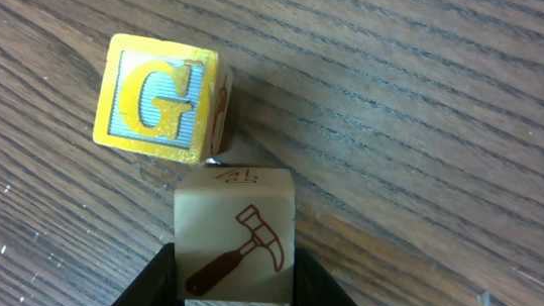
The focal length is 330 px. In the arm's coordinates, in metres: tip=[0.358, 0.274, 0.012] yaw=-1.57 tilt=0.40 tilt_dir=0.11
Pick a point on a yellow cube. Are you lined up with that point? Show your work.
Yellow cube: pixel (166, 78)
Going straight down, the gripper lands at: (244, 263)
Error right in the picture ≈ -0.020 m
Error up in the picture ≈ 0.052 m
Picture right, in the arm's axes = (cos(yaw), sin(yaw)) = (cos(-1.57), sin(-1.57)) = (0.001, -1.000)
Picture up, in the arm's axes = (-sin(yaw), cos(yaw)) = (1.000, 0.001)
Move = error right · picture right + error up · picture up = -0.020 · (0.001, -1.000) + 0.052 · (1.000, 0.001) = (0.052, 0.020) m
Goal = tip + move = (0.358, 0.274) + (0.052, 0.020) = (0.410, 0.294) m
Distance to move = √(0.052² + 0.020²) = 0.056 m
Lined up (within 0.02 m)? 0.056 ≥ 0.02, so no
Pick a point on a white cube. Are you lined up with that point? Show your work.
White cube: pixel (233, 201)
Going straight down, the gripper lands at: (244, 263)
Error right in the picture ≈ -0.002 m
Error up in the picture ≈ 0.021 m
Picture right, in the arm's axes = (cos(yaw), sin(yaw)) = (cos(-1.57), sin(-1.57)) = (0.001, -1.000)
Picture up, in the arm's axes = (-sin(yaw), cos(yaw)) = (1.000, 0.001)
Move = error right · picture right + error up · picture up = -0.002 · (0.001, -1.000) + 0.021 · (1.000, 0.001) = (0.021, 0.002) m
Goal = tip + move = (0.358, 0.274) + (0.021, 0.002) = (0.379, 0.276) m
Distance to move = √(0.021² + 0.002²) = 0.021 m
Lined up (within 0.02 m)? 0.021 ≥ 0.02, so no
